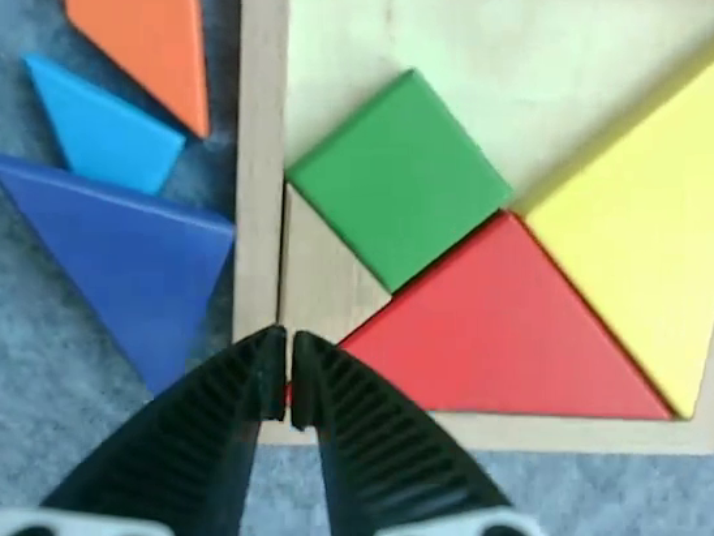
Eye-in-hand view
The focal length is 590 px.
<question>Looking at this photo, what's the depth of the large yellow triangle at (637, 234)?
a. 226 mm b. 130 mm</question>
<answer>b</answer>
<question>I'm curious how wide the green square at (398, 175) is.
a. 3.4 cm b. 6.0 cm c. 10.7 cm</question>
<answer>a</answer>
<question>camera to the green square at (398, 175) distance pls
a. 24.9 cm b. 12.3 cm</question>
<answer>b</answer>
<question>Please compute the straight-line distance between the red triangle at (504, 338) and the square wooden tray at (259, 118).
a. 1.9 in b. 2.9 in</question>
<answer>b</answer>
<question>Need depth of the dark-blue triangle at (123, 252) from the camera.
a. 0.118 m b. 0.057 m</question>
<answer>a</answer>
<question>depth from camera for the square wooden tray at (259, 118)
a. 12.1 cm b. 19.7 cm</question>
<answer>a</answer>
